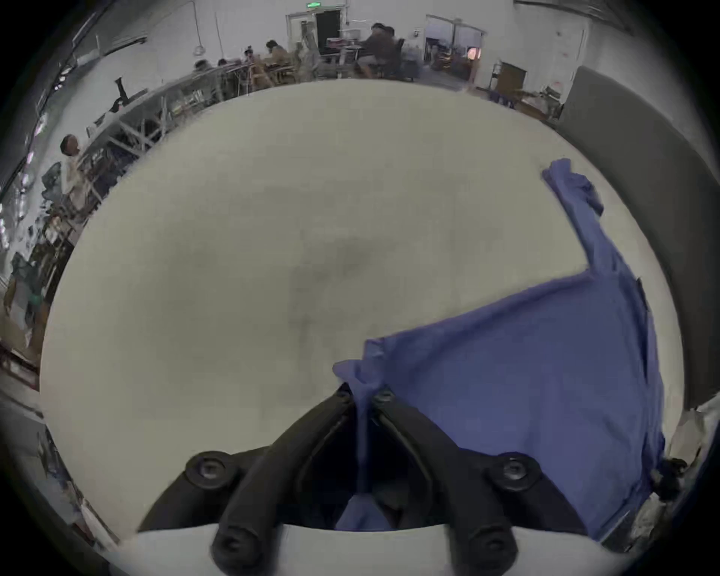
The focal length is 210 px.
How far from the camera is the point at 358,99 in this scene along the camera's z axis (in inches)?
17.93

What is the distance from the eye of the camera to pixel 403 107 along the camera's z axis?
44.2 centimetres

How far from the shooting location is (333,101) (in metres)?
0.457

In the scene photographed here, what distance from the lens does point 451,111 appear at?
458mm
